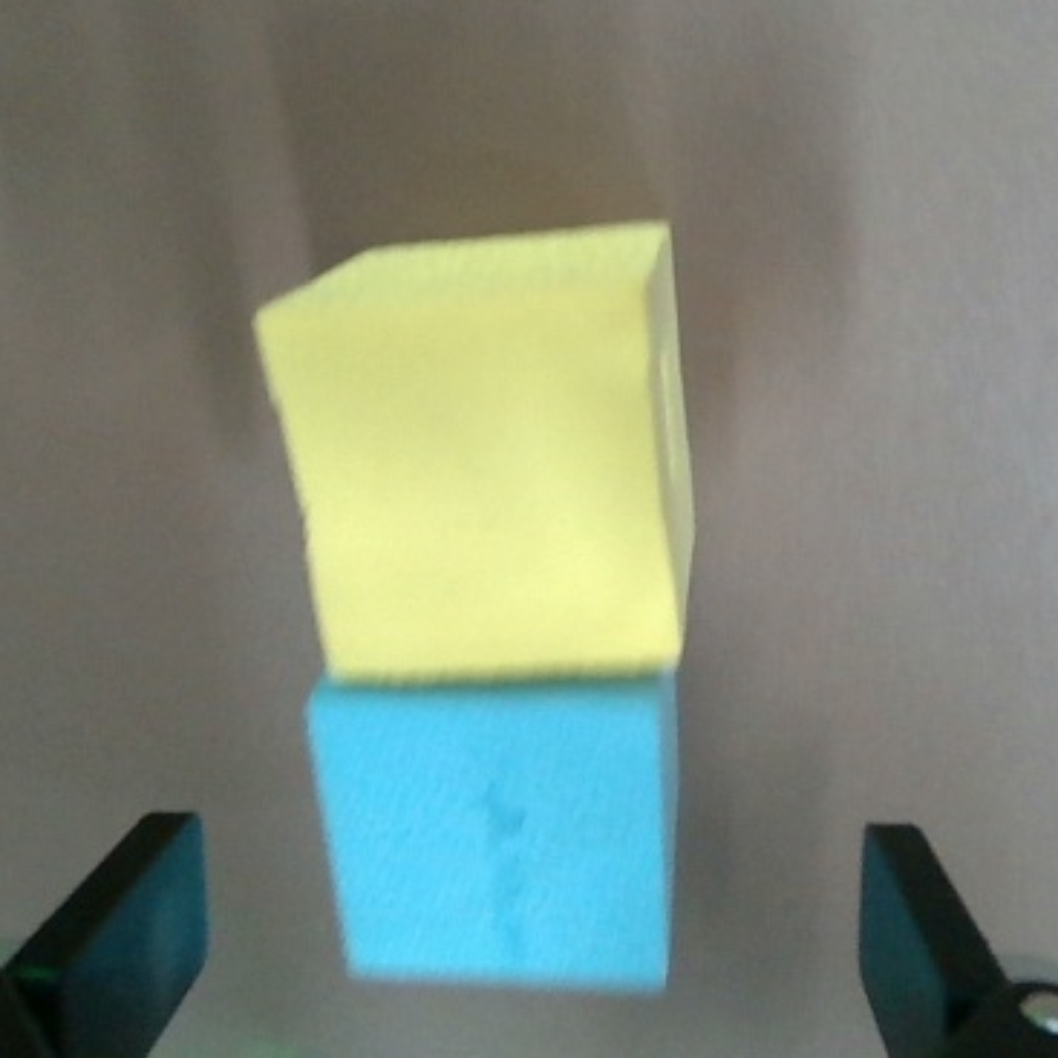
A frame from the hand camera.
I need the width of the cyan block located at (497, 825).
5.8 centimetres
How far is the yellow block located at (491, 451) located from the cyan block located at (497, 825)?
6.6 centimetres
